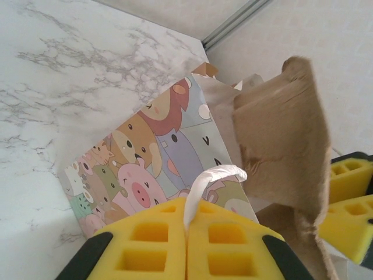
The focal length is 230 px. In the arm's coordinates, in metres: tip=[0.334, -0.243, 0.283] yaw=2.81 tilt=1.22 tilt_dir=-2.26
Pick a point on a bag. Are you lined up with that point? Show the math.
Bag: pixel (154, 158)
Spot straight below the gripper: (26, 252)
Gap right in the image ≈ 0.023 m
Gap up in the image ≈ 0.054 m
Image right, in the arm's axes = (cos(yaw), sin(yaw)) = (cos(2.81), sin(2.81)) = (-0.946, 0.326)
Image up, in the arm's axes = (-sin(yaw), cos(yaw)) = (-0.326, -0.946)
Move = gap right · image right + gap up · image up = 0.023 · (-0.946, 0.326) + 0.054 · (-0.326, -0.946) = (-0.039, -0.044) m
Target = tip + move = (0.334, -0.243) + (-0.039, -0.044) = (0.295, -0.287) m
Length of the move = √((-0.039)² + (-0.044)²) = 0.059 m
Lined up (within 0.02 m)? 0.059 ≥ 0.02, so no
